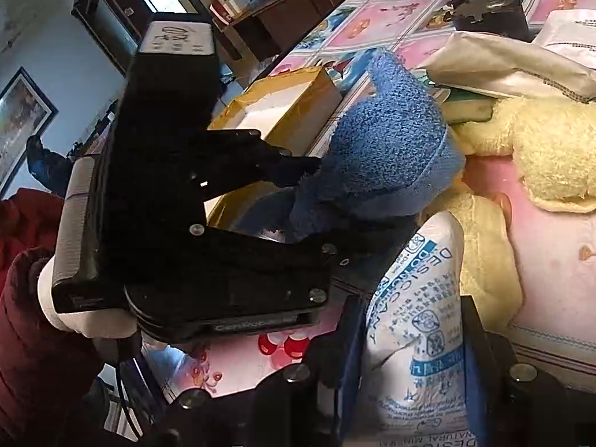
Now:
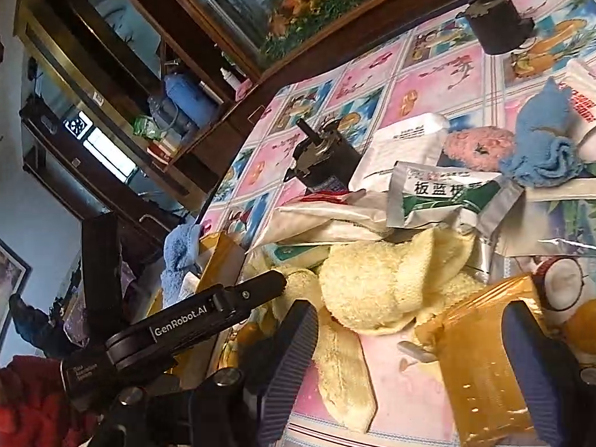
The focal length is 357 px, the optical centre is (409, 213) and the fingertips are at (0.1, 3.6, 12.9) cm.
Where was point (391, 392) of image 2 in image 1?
[566, 282]
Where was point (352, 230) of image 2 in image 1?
[541, 87]
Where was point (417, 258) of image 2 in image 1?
out of view
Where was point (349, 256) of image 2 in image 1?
[568, 104]
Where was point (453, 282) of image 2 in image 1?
out of view
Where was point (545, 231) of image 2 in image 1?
out of view
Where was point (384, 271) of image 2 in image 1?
out of view
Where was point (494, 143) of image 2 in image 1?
out of view
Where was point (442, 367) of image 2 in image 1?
out of view
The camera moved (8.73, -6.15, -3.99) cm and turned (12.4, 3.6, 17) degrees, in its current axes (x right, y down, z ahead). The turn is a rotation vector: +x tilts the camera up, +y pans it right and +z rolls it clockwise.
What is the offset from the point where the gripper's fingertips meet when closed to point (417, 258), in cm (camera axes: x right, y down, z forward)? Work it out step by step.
Match in image 1: out of view, so can't triangulate
Depth: about 17.6 cm
Right of the camera = (x - centre x) * depth / focal length = (417 - 409) * 17.6 / 357 = 0.4 cm
Down from the camera = (y - centre y) * depth / focal length = (258 - 213) * 17.6 / 357 = 2.2 cm
Offset = (right, down, depth) - fingertips = (0.4, 2.2, 17.6) - (0.1, 3.6, 12.9) = (0.3, -1.4, 4.7) cm
Between the fingers? no
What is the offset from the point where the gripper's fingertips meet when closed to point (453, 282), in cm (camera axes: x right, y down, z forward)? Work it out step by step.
Match in image 1: out of view, so can't triangulate
Depth: about 18.3 cm
Right of the camera = (x - centre x) * depth / focal length = (453 - 409) * 18.3 / 357 = 2.3 cm
Down from the camera = (y - centre y) * depth / focal length = (282 - 213) * 18.3 / 357 = 3.5 cm
Offset = (right, down, depth) - fingertips = (2.3, 3.5, 18.3) - (0.1, 3.6, 12.9) = (2.2, -0.1, 5.4) cm
Between the fingers? no
